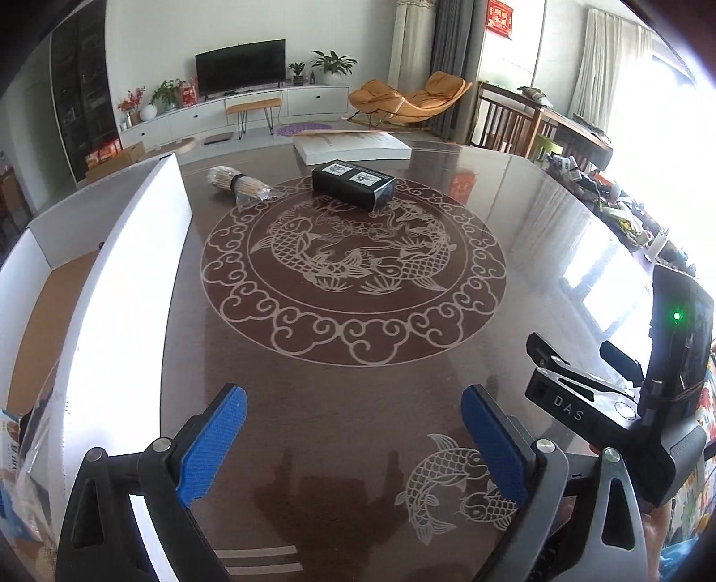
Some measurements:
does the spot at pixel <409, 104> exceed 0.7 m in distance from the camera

Yes.

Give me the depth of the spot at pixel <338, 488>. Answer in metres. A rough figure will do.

0.16 m.

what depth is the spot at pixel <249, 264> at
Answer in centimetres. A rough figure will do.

28 cm.

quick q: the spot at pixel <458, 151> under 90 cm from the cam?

Yes.

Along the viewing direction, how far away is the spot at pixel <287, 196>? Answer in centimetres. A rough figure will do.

36 cm.

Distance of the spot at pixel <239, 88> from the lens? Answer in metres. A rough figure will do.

1.97 m.

